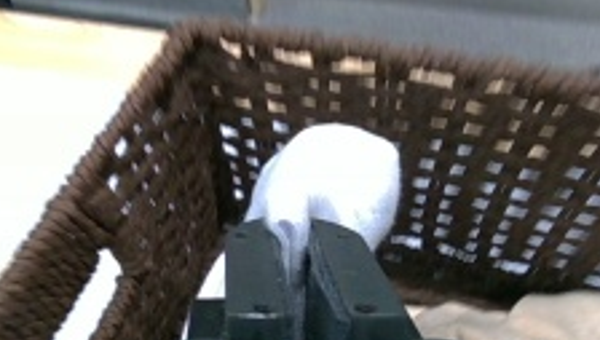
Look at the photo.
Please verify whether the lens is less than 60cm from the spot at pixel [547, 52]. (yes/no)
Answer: No.
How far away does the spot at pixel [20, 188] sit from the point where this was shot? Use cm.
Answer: About 33.8cm.
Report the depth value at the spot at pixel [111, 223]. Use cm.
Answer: About 18.3cm.
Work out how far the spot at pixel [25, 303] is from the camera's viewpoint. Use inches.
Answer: About 5.9in.
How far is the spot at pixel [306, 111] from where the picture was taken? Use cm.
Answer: About 24.0cm.
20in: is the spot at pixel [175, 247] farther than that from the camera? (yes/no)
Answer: No.
